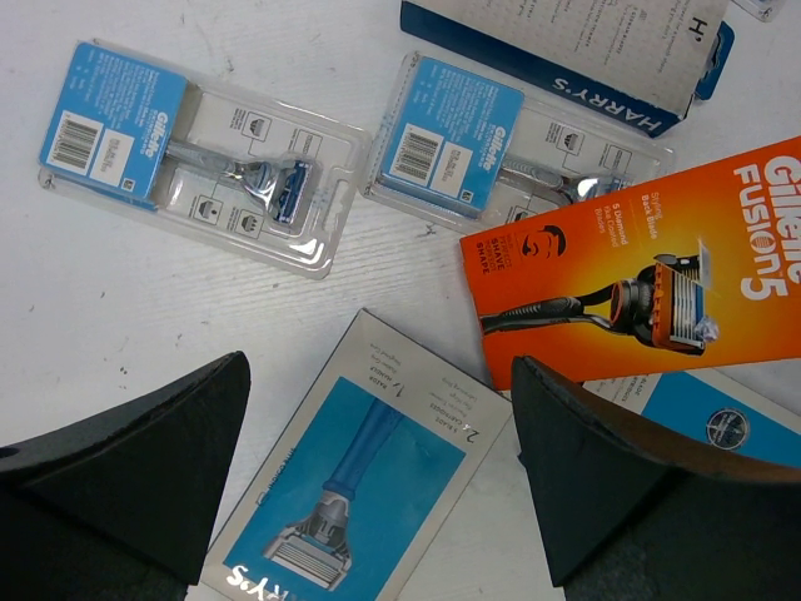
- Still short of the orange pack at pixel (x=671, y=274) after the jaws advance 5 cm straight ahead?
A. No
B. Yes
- B.
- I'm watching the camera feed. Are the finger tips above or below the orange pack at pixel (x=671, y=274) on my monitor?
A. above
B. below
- B.
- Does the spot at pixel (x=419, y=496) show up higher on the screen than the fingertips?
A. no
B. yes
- A.
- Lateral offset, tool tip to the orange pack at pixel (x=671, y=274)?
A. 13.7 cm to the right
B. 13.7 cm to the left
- A.
